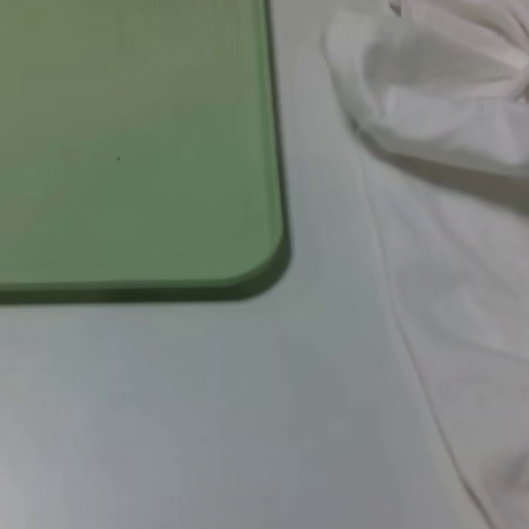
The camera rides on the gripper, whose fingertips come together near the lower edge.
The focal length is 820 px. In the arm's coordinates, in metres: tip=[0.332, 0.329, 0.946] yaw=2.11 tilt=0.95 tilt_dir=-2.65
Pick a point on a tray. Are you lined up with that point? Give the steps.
Tray: at (31, 139)
Going straight down, the gripper lands: below the picture
Offset right in the picture ≈ -0.079 m
Offset up in the picture ≈ 0.273 m
Picture right, in the arm's axes = (cos(yaw), sin(yaw)) = (cos(2.11), sin(2.11)) = (-0.513, 0.858)
Picture up, in the arm's axes = (-sin(yaw), cos(yaw)) = (-0.858, -0.513)
Move = offset right × picture right + offset up × picture up = -0.079 × (-0.513, 0.858) + 0.273 × (-0.858, -0.513) = (-0.194, -0.208) m
Goal = tip + move = (0.332, 0.329) + (-0.194, -0.208) = (0.138, 0.121) m
Distance to move = √((-0.194)² + (-0.208)²) = 0.284 m
Lined up (within 0.02 m)? 0.284 ≥ 0.02, so no
